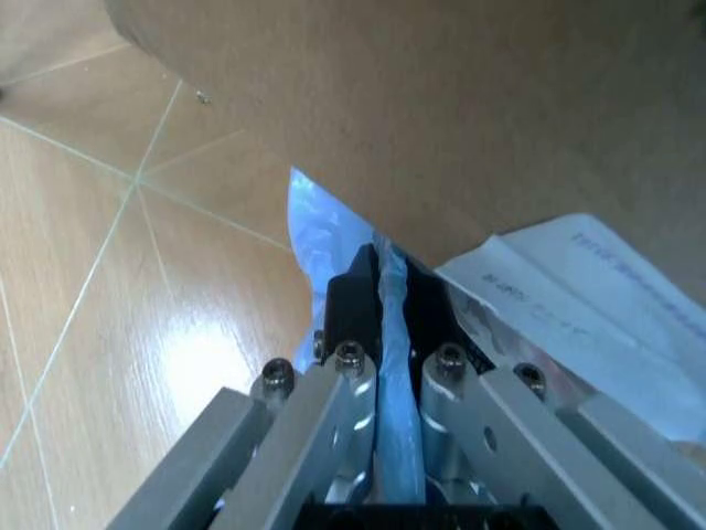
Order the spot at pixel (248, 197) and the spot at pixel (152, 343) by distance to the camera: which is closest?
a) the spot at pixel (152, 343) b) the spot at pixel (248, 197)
a
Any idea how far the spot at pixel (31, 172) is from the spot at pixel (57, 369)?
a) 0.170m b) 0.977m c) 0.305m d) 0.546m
a
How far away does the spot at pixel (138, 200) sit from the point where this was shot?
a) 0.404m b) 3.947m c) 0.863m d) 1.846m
a
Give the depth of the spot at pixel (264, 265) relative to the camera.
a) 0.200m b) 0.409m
b
